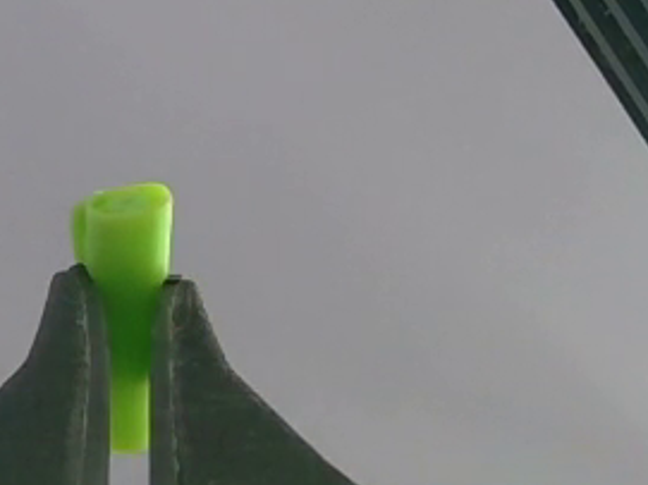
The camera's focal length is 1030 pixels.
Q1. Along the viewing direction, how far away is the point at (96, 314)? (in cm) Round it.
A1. 12 cm

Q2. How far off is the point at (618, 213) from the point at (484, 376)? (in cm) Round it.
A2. 18 cm

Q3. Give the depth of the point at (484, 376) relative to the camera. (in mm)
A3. 893 mm

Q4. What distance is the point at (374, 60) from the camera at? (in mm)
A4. 915 mm

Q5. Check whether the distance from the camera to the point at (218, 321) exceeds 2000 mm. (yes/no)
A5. no

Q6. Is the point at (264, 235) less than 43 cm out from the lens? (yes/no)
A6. no

